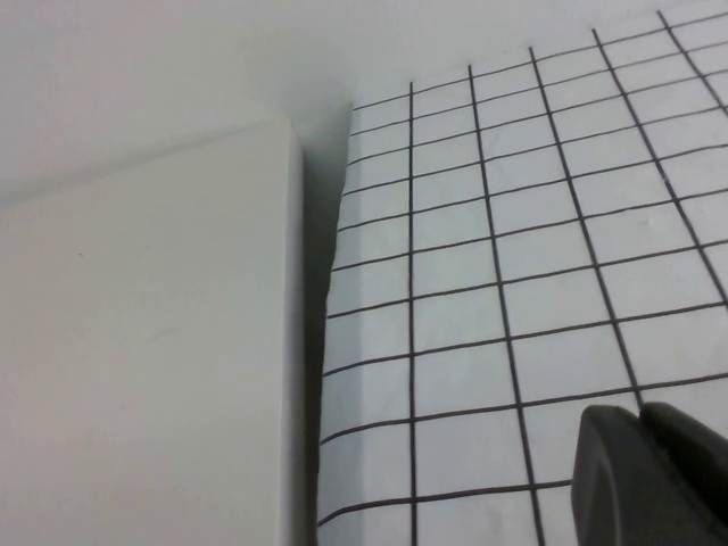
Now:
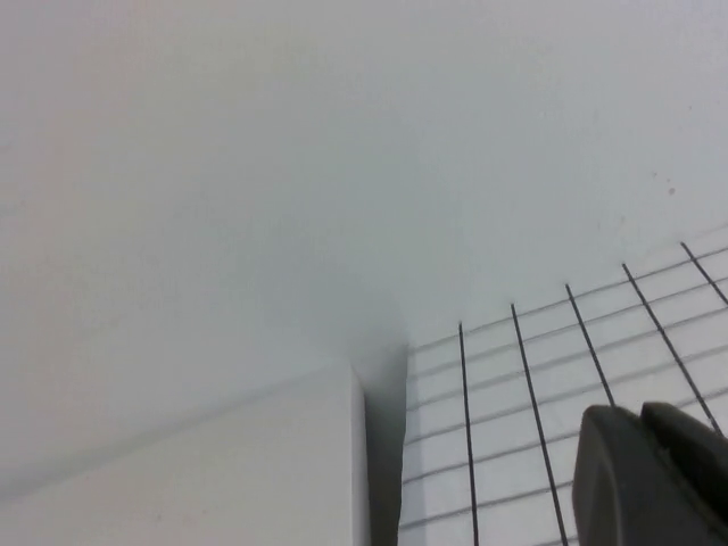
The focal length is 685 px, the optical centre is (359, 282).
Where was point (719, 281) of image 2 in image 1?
[691, 51]
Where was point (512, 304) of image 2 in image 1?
[469, 65]
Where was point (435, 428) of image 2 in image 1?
[376, 183]
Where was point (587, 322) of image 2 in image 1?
[547, 85]
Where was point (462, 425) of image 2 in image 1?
[405, 182]
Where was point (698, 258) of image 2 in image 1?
[673, 27]
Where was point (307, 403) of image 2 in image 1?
[240, 155]
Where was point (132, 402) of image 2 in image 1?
[44, 140]
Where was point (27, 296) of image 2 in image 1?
out of view
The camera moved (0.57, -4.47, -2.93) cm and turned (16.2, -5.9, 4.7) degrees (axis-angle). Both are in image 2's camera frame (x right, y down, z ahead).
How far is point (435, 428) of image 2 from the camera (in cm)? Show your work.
In image 1: (376, 183)
Lens distortion: small
Corrected for the turn = (376, 183) rotated by (-16.2, 5.9, -4.7) degrees = (447, 374)
Shift in y = 374 - 428 = -54 px
Pixels from centre = 374 - 282 = 92 px
Depth = (focal length * move down - pixels from centre * move ahead) / shift = (685 * (-4.47) - 92 * (-2.93)) / (-54) = (-3061.95 - (-269.56)) / (-54) = -2792.39 / (-54) = 51.7 cm
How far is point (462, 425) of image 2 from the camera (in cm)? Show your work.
In image 1: (405, 182)
Lens distortion: small
Corrected for the turn = (405, 182) rotated by (-16.2, 5.9, -4.7) degrees = (476, 370)
Shift in y = 370 - 425 = -55 px
Pixels from centre = 370 - 282 = 88 px
Depth = (focal length * move down - pixels from centre * move ahead) / shift = (685 * (-4.47) - 88 * (-2.93)) / (-55) = (-3061.95 - (-257.84)) / (-55) = -2804.11 / (-55) = 51.0 cm
